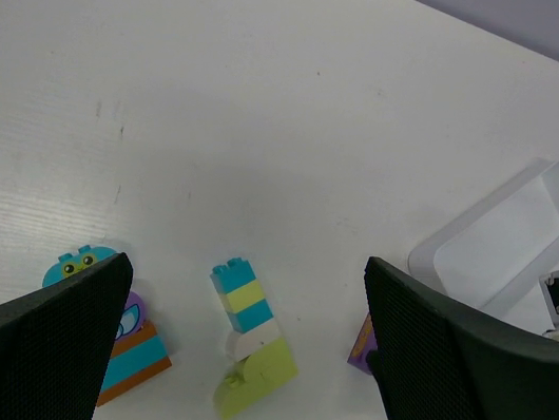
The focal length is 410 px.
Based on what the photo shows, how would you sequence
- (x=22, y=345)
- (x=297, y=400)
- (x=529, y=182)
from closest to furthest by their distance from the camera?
(x=22, y=345)
(x=297, y=400)
(x=529, y=182)

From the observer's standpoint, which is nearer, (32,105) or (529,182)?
(32,105)

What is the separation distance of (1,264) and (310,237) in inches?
11.11

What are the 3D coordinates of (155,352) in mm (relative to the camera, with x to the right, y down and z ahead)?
(-102, 117, 332)

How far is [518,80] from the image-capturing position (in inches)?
23.40

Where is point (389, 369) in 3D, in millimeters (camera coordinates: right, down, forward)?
(32, 47, 122)

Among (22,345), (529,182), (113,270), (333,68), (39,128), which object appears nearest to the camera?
(22,345)

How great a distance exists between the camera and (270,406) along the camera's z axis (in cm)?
39.3

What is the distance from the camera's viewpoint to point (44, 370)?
9.1 cm

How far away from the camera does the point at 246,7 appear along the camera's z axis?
0.445 m

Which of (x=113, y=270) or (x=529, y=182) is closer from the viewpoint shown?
(x=113, y=270)

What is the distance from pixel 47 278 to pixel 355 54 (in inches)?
15.83

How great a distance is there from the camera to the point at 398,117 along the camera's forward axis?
502 millimetres

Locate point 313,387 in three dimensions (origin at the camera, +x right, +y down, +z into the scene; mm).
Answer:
(34, 178, 412)

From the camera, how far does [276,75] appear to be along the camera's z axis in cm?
44.7

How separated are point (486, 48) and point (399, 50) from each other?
153 millimetres

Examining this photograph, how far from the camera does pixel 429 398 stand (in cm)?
9.3

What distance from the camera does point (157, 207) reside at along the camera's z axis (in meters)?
0.379

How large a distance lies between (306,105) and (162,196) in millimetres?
188

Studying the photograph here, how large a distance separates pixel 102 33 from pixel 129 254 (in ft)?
0.692

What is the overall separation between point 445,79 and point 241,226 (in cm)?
34.0

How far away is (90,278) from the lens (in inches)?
4.55

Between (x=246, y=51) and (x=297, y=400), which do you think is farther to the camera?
(x=246, y=51)
